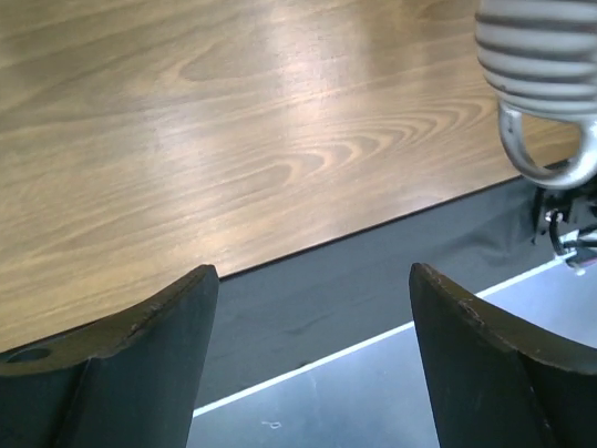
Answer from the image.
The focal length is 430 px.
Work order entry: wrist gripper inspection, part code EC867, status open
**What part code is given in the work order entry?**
EC867

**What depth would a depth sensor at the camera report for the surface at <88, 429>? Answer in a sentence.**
From where the picture was taken, the surface at <88, 429> is about 69 mm away.

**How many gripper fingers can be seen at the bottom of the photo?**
There are two gripper fingers.

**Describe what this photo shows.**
A camera looks down on a brown wood-grain surface, with two dark gripper fingers reaching in from the bottom. A pale, ribbed object with a looped handle is at the upper right, partly cut off by the edge. Beyond the wood there is a dark band and then a pale grey-blue area.

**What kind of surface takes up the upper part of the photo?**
A brown wood-grain surface

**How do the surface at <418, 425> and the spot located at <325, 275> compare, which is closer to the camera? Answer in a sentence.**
Measured from the camera, the closer of the surface at <418, 425> and the spot located at <325, 275> is the spot located at <325, 275>.

